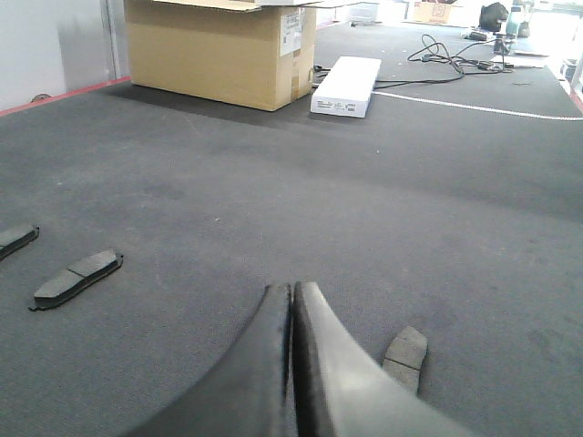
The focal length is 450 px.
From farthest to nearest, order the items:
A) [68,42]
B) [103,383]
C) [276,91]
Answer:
[68,42]
[276,91]
[103,383]

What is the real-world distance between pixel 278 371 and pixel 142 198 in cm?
65.5

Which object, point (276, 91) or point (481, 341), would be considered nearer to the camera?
point (481, 341)

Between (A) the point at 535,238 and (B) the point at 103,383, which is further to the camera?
(A) the point at 535,238

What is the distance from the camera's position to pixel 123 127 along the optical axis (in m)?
0.967

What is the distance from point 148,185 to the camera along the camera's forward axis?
0.734 m

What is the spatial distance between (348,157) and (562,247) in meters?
0.398

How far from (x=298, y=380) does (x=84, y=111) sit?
1.102 m

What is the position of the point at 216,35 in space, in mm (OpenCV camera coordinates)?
(-179, -411, 1100)

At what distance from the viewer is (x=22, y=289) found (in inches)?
19.51

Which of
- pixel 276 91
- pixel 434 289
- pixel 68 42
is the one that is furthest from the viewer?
pixel 68 42

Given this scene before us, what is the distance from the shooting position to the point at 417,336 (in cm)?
44.1

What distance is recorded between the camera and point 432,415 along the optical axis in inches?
2.72

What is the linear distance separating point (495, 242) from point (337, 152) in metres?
0.371

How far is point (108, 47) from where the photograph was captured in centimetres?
132.1

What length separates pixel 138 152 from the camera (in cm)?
85.5

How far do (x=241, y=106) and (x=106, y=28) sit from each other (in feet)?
1.624

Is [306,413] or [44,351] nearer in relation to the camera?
[306,413]

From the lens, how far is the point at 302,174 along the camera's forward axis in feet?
2.642

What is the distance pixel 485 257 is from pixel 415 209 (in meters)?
0.140

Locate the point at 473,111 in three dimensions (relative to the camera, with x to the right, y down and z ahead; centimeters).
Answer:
(49.2, -25.0, 121.5)

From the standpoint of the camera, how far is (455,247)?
615mm

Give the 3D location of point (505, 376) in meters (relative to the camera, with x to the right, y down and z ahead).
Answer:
(0.199, 0.160, 0.421)
